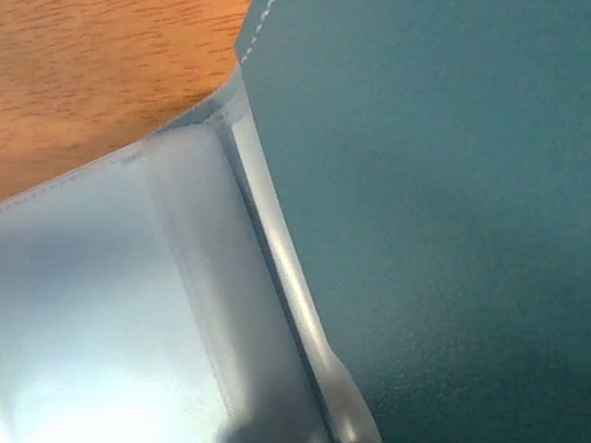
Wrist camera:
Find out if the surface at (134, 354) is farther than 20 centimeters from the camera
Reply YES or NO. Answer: NO
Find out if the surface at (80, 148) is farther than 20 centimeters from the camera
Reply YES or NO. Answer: NO
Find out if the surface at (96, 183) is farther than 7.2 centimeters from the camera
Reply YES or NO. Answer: YES
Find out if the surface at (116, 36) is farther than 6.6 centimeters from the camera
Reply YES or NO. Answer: YES
